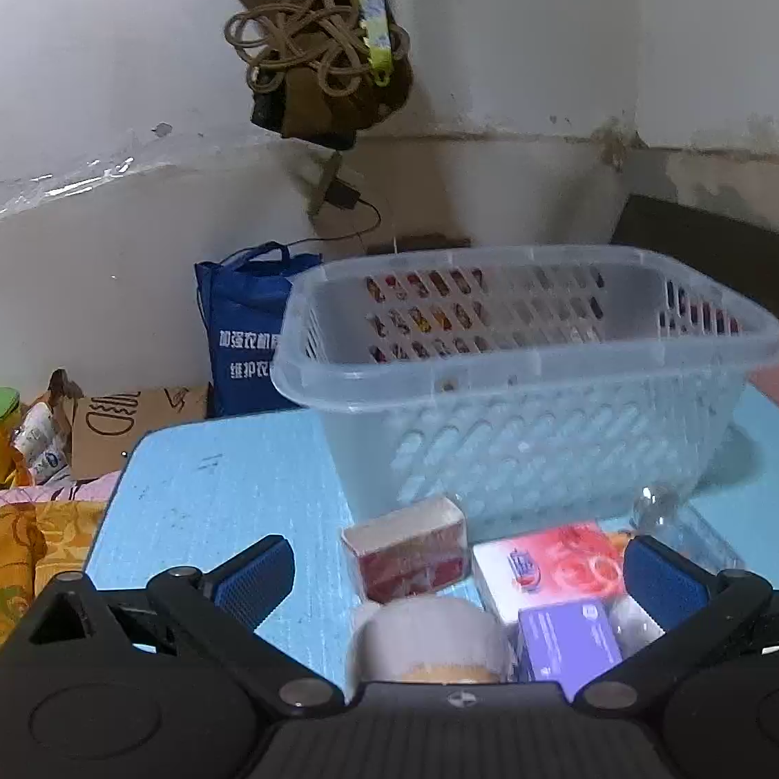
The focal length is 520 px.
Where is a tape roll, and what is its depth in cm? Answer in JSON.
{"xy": [430, 638], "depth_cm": 18.4}
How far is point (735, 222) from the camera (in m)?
1.013
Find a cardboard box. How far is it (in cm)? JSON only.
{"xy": [119, 424], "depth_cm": 88.3}
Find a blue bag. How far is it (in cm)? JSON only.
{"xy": [244, 341], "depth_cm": 88.6}
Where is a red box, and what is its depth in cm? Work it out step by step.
Location: (409, 548)
Endpoints: (351, 574), (466, 533)
Size in pixels = √((466 - 351)² + (574 - 533)²) = 122 px
Actual size ≈ 6.0 cm
Distance from the camera = focal length · actual size / size in pixels = 520 · 6.0 / 122 = 25.6 cm
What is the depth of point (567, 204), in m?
1.248
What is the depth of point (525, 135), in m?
1.101
